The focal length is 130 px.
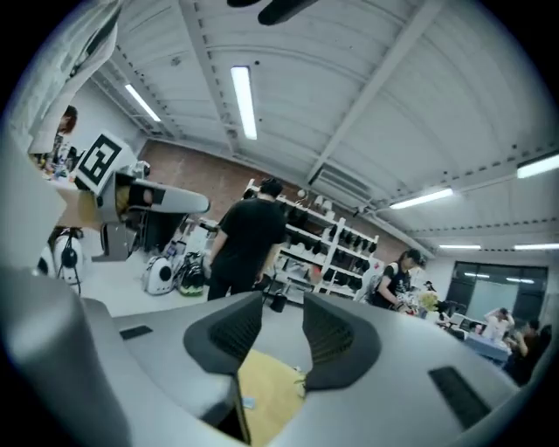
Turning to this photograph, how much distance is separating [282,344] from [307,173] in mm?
3379

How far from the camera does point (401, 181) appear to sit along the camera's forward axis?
1877 millimetres

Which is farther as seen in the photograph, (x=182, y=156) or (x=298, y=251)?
(x=182, y=156)

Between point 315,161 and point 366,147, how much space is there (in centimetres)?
108.9

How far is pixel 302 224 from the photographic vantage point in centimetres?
253.2

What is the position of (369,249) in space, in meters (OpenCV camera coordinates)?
(1.886, 0.483, 2.547)

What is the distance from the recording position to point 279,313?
198.8cm

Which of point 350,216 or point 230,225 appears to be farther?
point 350,216

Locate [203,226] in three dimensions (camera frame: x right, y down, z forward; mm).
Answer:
(-1702, -11, 2623)

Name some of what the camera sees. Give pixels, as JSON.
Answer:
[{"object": "tabletop", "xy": [266, 394]}]

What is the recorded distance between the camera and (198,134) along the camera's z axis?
2.770 m

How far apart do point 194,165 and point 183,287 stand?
3166mm

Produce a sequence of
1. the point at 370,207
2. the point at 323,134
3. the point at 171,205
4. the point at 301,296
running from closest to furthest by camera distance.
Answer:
1. the point at 171,205
2. the point at 323,134
3. the point at 301,296
4. the point at 370,207

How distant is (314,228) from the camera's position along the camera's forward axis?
3.071 meters

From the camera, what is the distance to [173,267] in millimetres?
1362

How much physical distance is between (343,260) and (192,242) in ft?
10.242

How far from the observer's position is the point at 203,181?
3009mm

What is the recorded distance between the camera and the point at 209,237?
2560 millimetres
